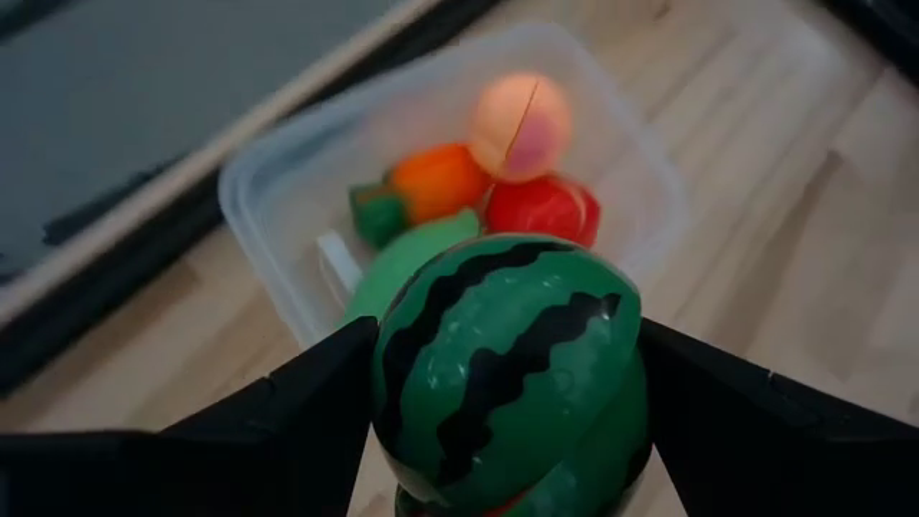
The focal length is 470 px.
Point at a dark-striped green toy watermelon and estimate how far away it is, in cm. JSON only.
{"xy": [511, 402], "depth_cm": 7.2}
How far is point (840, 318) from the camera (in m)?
0.314
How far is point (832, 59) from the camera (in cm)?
37.7
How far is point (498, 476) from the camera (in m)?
0.073
